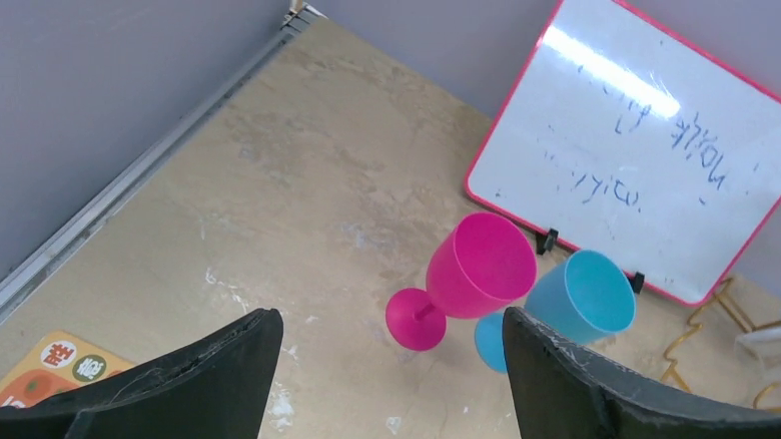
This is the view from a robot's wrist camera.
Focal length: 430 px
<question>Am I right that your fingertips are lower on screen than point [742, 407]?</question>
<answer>no</answer>
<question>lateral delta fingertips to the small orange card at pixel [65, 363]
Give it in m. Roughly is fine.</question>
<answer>left: 0.27 m</answer>
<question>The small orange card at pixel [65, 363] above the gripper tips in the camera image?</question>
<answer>no</answer>
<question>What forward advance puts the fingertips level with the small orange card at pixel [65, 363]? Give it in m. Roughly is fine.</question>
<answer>0.08 m</answer>
